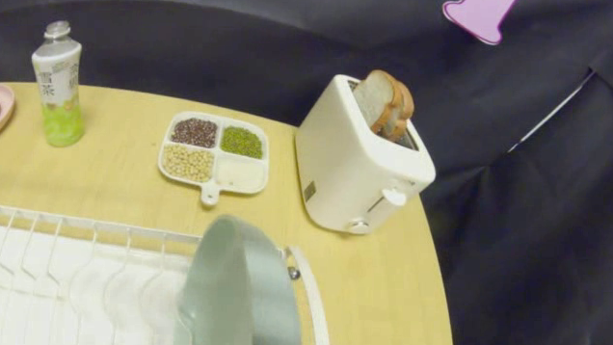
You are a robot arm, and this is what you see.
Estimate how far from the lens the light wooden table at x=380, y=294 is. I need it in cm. 44.1 cm
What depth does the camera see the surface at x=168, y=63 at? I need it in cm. 54.2 cm
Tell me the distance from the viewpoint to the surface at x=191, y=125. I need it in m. 0.519 m
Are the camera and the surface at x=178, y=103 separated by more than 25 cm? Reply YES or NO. YES
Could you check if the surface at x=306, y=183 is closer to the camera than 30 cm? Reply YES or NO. NO
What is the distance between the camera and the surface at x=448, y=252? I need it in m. 0.850 m
